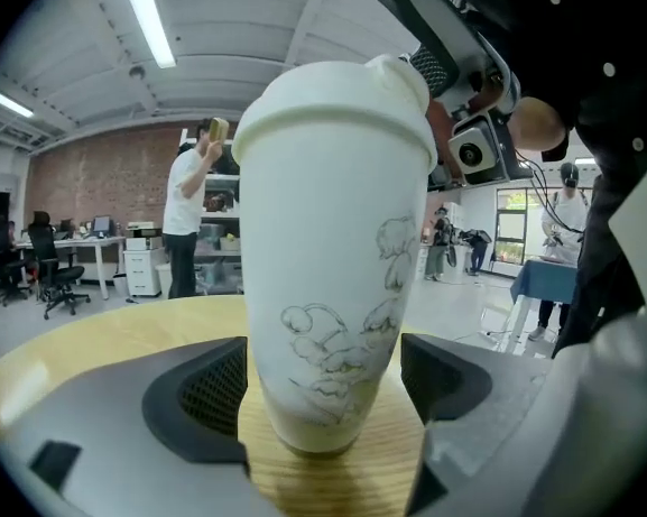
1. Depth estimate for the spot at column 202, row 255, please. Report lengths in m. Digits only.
1.65
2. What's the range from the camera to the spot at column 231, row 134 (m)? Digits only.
2.03
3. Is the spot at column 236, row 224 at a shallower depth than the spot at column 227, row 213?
no
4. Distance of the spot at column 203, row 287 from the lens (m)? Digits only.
1.70
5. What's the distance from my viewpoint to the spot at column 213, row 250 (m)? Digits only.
1.70
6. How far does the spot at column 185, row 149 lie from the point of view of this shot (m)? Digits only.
1.35
